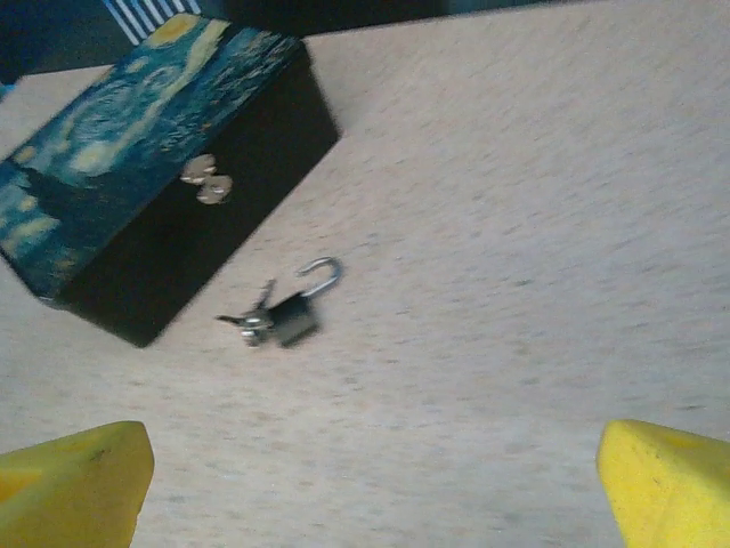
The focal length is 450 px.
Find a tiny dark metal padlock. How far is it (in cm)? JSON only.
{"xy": [290, 320], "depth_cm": 29.1}
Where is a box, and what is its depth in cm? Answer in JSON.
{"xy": [112, 240], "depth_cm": 26.9}
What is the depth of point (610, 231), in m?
0.271
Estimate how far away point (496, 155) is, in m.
0.325
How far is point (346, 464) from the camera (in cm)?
24.6
